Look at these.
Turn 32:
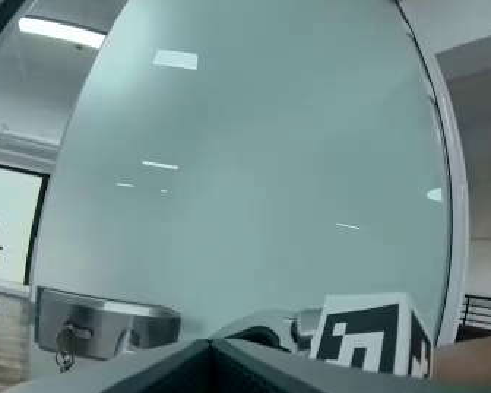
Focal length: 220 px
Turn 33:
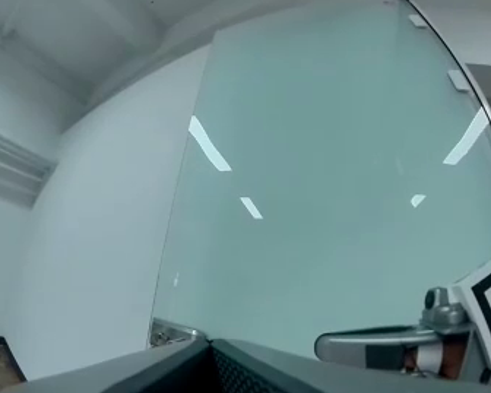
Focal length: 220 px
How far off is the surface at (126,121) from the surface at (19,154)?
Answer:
1.29 meters.
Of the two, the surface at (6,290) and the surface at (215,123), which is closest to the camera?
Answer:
The surface at (215,123).
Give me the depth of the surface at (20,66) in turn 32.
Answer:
1.78 meters.
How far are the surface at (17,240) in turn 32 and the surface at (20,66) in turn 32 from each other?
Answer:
2.34 meters.
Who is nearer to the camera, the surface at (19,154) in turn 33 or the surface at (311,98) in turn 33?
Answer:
The surface at (311,98) in turn 33.
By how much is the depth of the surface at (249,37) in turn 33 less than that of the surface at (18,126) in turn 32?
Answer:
0.98 meters.
